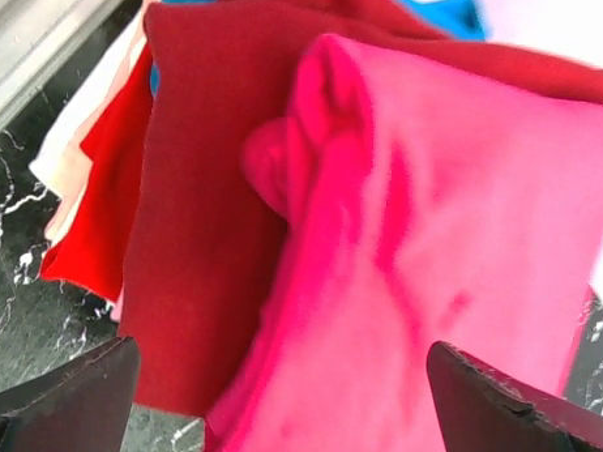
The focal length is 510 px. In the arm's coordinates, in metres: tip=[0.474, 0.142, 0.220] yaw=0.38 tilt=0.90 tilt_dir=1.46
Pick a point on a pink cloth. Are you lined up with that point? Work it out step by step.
Pink cloth: pixel (445, 193)
Where the gripper would land if it went straight down: (193, 319)
Gap right in the image ≈ 0.063 m
Gap up in the image ≈ 0.050 m
Image right, in the arm's axes = (cos(yaw), sin(yaw)) = (cos(0.38), sin(0.38)) = (0.929, 0.371)
Image up, in the arm's axes = (-sin(yaw), cos(yaw)) = (-0.371, 0.929)
Move = gap right × image right + gap up × image up = 0.063 × (0.929, 0.371) + 0.050 × (-0.371, 0.929) = (0.040, 0.070) m
New position = tip + move = (0.474, 0.142) + (0.040, 0.070) = (0.514, 0.212) m
Distance to move = √(0.040² + 0.070²) = 0.081 m
Lined up (within 0.02 m)? 0.081 ≥ 0.02, so no
